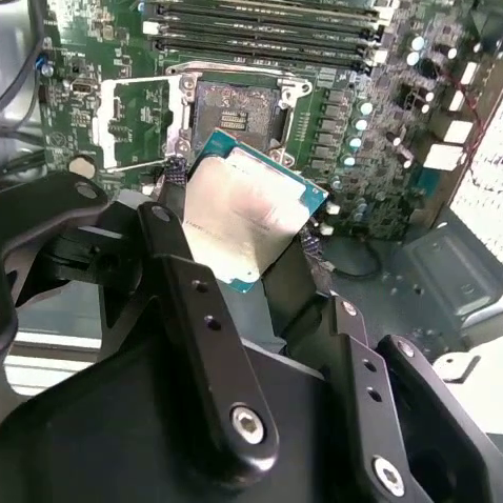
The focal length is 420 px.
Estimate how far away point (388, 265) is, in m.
0.326
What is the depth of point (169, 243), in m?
0.099
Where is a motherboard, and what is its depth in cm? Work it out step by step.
Location: (334, 86)
Endpoints: (42, 118), (471, 118)
Apparent span = 471 - 42 = 429 px
Real span: about 30.5 cm
Distance from the camera = focal length * real span / apparent span = 420 * 30.5 / 429 = 29.9 cm
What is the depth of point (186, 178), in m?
0.140
